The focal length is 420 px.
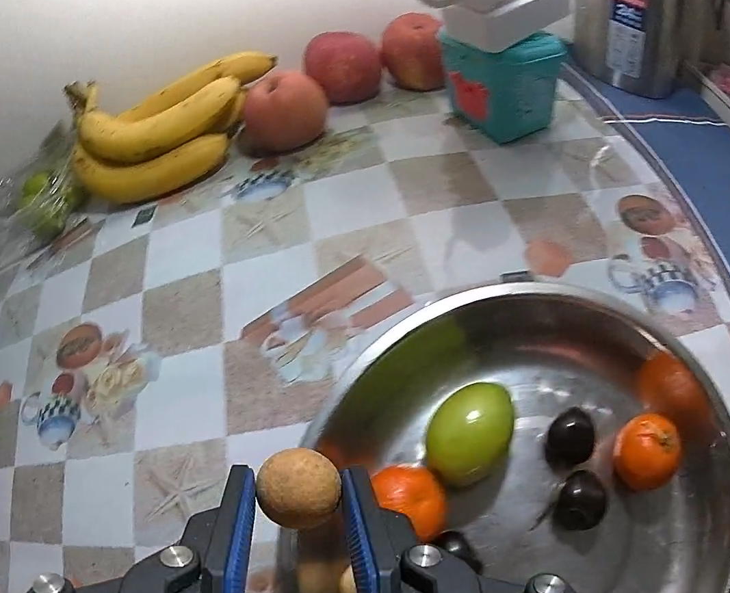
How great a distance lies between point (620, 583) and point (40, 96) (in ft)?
2.23

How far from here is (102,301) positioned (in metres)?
0.29

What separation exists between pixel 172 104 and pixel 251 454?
32.5cm

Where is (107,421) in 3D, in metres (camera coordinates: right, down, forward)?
(-0.174, 0.081, 0.236)

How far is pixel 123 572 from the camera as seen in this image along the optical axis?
0.581 ft

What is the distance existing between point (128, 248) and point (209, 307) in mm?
118

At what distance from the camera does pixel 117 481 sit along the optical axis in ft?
0.69

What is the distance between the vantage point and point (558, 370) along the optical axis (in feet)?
0.69

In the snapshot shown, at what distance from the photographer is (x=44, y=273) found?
33.2cm

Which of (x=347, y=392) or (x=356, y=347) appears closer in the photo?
(x=347, y=392)

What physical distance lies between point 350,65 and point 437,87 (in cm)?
8.7

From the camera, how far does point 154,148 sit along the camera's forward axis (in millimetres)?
324

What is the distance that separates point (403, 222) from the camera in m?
0.28

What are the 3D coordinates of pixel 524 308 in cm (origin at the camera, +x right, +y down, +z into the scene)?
(8.3, 0.3, 20.9)

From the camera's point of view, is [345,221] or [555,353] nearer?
[555,353]

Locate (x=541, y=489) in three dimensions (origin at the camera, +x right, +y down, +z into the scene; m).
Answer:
(0.092, 0.091, 0.181)

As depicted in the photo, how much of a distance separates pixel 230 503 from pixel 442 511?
0.11m

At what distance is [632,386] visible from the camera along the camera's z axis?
19.5 centimetres

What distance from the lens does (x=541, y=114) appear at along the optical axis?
30.8cm

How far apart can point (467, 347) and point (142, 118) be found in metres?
0.35

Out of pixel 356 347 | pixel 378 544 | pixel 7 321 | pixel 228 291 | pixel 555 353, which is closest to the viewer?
pixel 378 544

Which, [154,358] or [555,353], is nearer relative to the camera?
[555,353]

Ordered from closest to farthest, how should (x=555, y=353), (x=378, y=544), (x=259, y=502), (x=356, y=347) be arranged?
(x=378, y=544) < (x=259, y=502) < (x=555, y=353) < (x=356, y=347)
